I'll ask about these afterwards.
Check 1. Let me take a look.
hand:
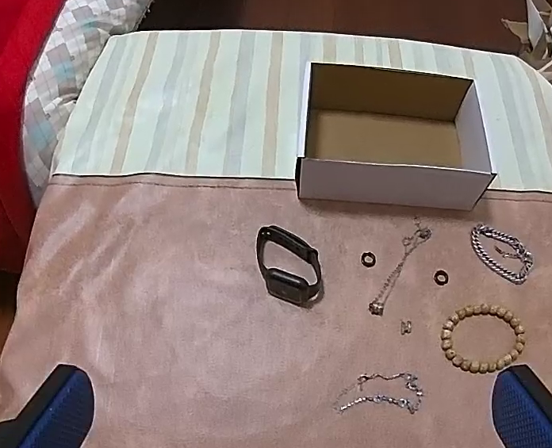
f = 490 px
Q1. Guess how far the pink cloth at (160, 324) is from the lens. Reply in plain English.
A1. From where the picture was taken, the pink cloth at (160, 324) is about 41.3 centimeters away.

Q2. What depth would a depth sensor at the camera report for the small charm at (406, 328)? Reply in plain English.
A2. From where the picture was taken, the small charm at (406, 328) is about 40.6 centimeters away.

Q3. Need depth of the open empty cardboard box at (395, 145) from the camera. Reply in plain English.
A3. The range from the camera to the open empty cardboard box at (395, 145) is 49.7 centimeters.

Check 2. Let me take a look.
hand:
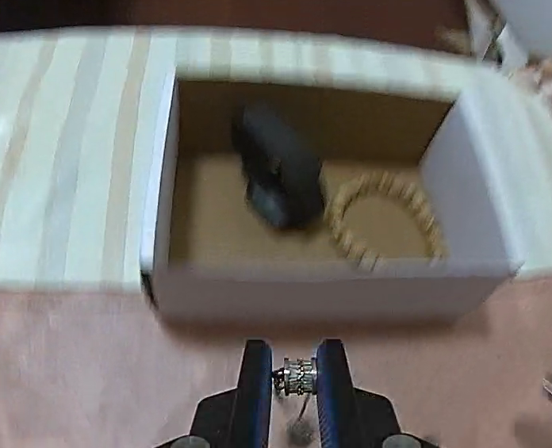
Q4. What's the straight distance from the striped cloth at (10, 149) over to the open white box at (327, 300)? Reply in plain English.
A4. A straight line from the striped cloth at (10, 149) to the open white box at (327, 300) would be 23.0 centimeters long.

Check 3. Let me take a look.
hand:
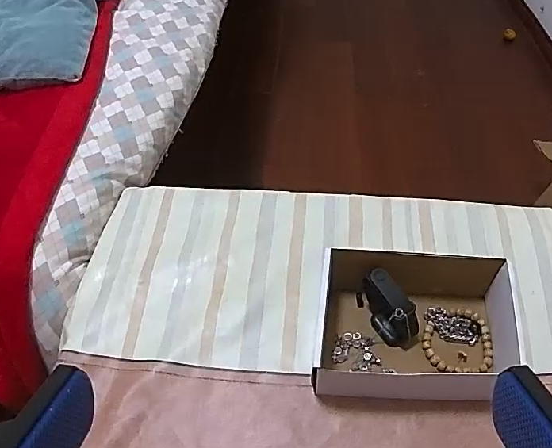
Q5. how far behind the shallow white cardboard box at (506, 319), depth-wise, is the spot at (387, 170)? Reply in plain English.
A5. The spot at (387, 170) is farther from the camera than the shallow white cardboard box at (506, 319) by 79.9 centimeters.

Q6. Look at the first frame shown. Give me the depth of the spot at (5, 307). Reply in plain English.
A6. Measured from the camera, the spot at (5, 307) is 84.5 centimeters away.

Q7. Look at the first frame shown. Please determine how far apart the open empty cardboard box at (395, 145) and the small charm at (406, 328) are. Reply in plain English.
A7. Measured in 3D, the distance from the open empty cardboard box at (395, 145) to the small charm at (406, 328) is 19.6 centimeters.

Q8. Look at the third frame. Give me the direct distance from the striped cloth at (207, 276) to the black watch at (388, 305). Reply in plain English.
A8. In the real scene, the striped cloth at (207, 276) and the black watch at (388, 305) are separated by 19.1 centimeters, point to point.

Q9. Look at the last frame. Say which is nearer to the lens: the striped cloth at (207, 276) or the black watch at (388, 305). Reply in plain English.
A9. Between the striped cloth at (207, 276) and the black watch at (388, 305), the one more in the foreground is the black watch.

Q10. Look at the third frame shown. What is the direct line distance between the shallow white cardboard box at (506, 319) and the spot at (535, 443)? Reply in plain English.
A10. The distance of the shallow white cardboard box at (506, 319) from the spot at (535, 443) is about 35.6 centimeters.

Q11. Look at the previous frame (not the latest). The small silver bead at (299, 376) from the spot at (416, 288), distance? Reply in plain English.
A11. A straight line from the small silver bead at (299, 376) to the spot at (416, 288) would be 11.9 centimeters long.

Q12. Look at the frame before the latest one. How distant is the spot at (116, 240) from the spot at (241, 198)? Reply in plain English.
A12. The distance of the spot at (241, 198) from the spot at (116, 240) is about 8.0 centimeters.

